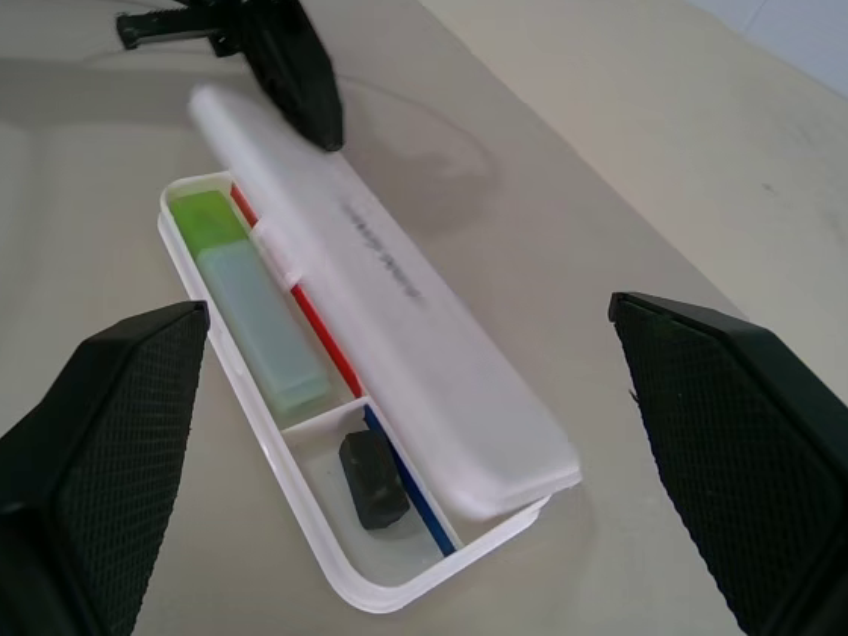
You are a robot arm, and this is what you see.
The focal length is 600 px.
Operator: Give me the range from the camera to the pale green marker.
Robot: 0.226 meters
Operator: Test: the pale green marker width greater than 0.05 meters?
Robot: no
